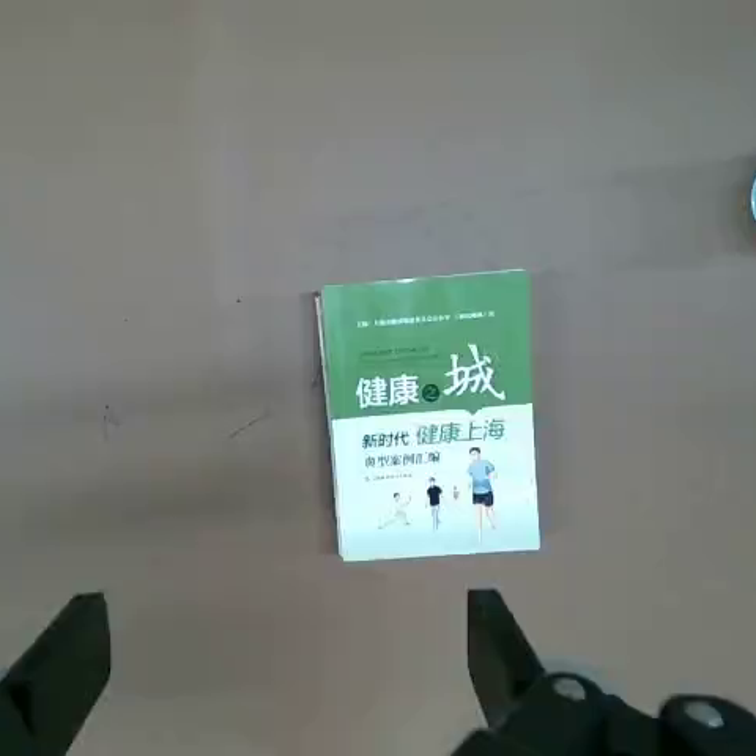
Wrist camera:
For a two-finger grasp, how wide is the book (inches)? Roughly is fine. Digits only.
Answer:
7
For this image, determine the depth of the book. In inches, please. Roughly is fine. Digits only.
Answer:
20
